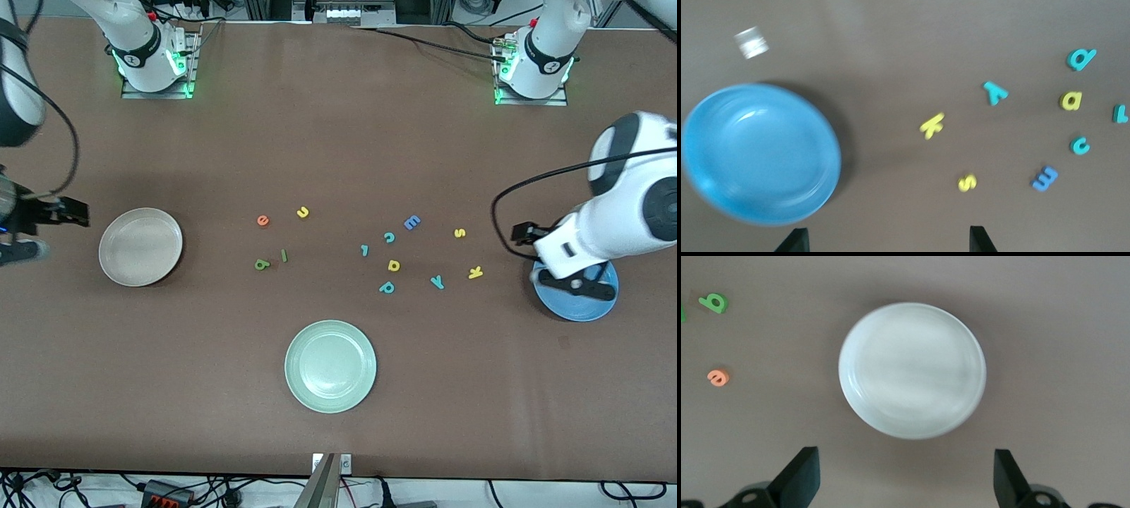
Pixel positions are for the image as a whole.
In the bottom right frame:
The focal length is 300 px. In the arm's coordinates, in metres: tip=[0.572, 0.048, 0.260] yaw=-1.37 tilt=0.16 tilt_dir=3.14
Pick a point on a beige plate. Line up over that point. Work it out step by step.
Beige plate: at (912, 370)
Where the gripper would land: (925, 340)
Error right in the image ≈ -0.019 m
Error up in the image ≈ -0.045 m
Image right, in the arm's axes = (cos(yaw), sin(yaw)) = (cos(-1.37), sin(-1.37)) = (0.199, -0.980)
Image up, in the arm's axes = (-sin(yaw), cos(yaw)) = (0.980, 0.199)
Move = error right * image right + error up * image up = -0.019 * (0.199, -0.980) + (-0.045) * (0.980, 0.199) = (-0.048, 0.010) m
Goal = tip + move = (0.572, 0.048) + (-0.048, 0.010) = (0.524, 0.058) m
Length of the move = sqrt((-0.048)^2 + 0.010^2) = 0.049 m
Already lined up (within 0.02 m)? 0.049 >= 0.02, so no
